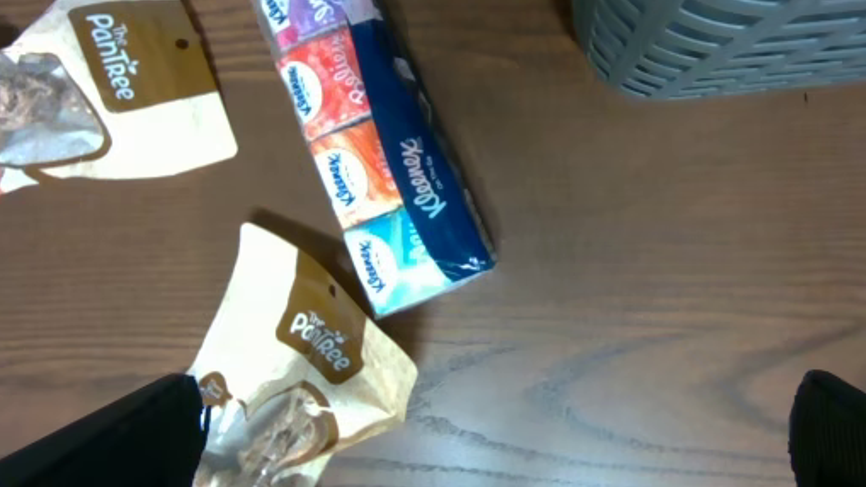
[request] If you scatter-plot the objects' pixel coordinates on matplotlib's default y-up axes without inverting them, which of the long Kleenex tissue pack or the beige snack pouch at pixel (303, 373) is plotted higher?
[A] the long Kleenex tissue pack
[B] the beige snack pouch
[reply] B
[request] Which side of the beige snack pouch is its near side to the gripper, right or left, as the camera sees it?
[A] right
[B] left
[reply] A
